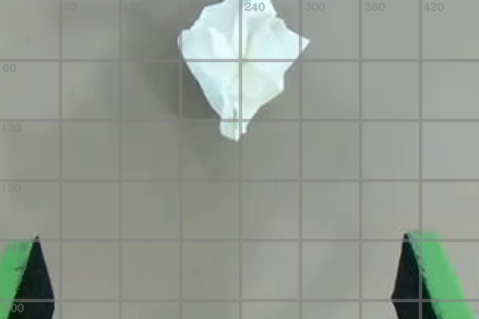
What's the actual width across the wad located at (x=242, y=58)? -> 4.7 centimetres
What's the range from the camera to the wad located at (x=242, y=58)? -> 26.0 centimetres
